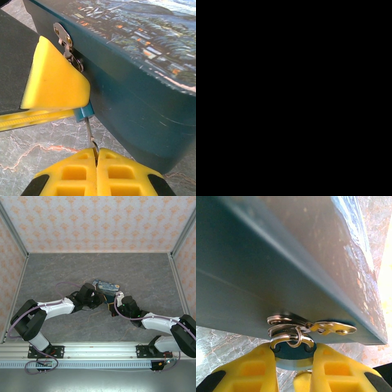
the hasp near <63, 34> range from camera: 100mm.
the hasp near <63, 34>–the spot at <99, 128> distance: 112mm.
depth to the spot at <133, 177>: 66mm.
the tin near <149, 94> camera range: 65mm.
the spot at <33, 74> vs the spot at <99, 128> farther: The spot at <99, 128>.
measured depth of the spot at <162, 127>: 74mm.
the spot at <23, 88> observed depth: 67mm.
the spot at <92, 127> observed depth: 185mm.
